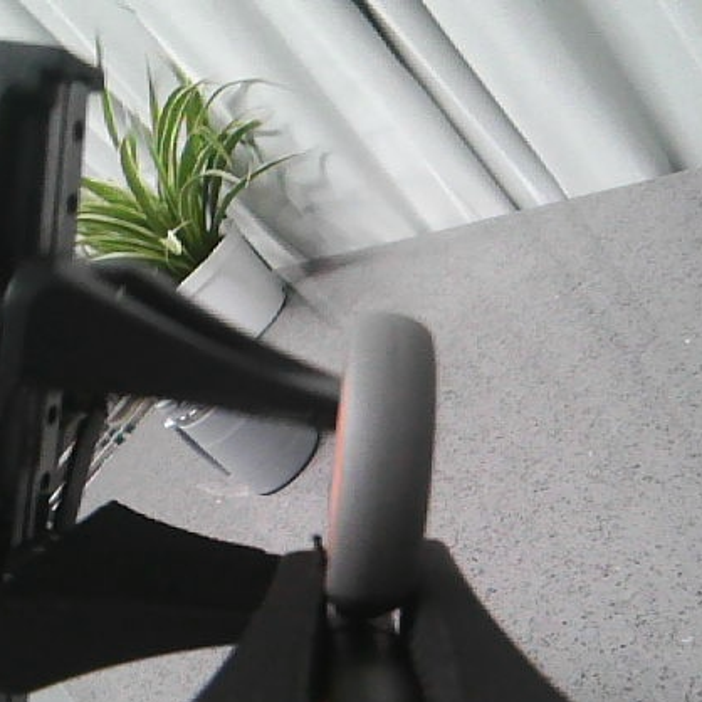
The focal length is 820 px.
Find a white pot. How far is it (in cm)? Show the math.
Pixel: (230, 284)
Edges: (207, 259), (274, 318)
Size in the image = sqrt((274 - 207)^2 + (318 - 259)^2) = 89 px
True size ≈ 12.3 cm
Depth = focal length * true size / size in the image = 820 * 12.3 / 89 = 113.3 cm
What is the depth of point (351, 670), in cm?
8.9
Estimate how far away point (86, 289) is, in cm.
16.9
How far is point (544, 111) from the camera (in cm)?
73.2
